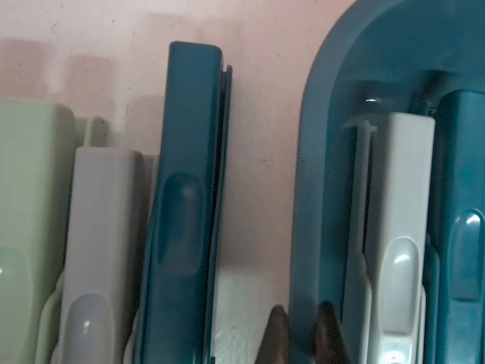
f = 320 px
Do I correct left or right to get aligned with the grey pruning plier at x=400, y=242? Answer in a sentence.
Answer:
To grasp the grey pruning plier at x=400, y=242, the jaws have to slide right.
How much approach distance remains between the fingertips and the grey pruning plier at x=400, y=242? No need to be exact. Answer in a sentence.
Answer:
The fingertips would draw even with the grey pruning plier at x=400, y=242 after a forward move of 4 cm.
